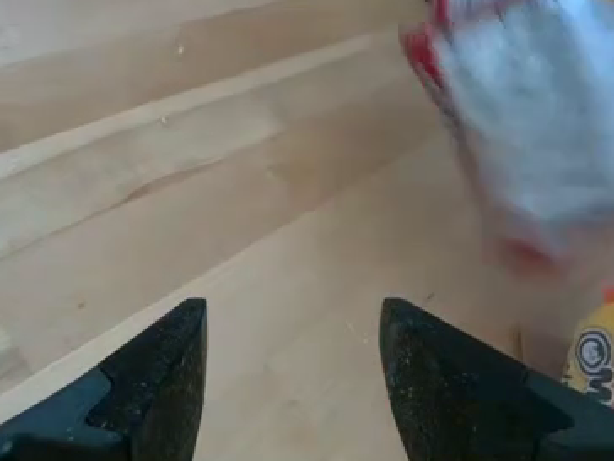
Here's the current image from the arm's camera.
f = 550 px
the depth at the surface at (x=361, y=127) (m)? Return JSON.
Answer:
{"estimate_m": 0.350}
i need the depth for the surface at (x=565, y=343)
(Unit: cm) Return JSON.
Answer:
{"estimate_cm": 33.1}
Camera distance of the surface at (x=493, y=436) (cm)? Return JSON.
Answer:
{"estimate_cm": 6.9}
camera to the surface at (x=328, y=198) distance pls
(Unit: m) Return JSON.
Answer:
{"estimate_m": 0.305}
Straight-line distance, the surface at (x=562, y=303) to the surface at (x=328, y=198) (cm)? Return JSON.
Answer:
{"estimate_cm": 16.1}
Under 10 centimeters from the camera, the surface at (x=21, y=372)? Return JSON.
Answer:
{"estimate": false}
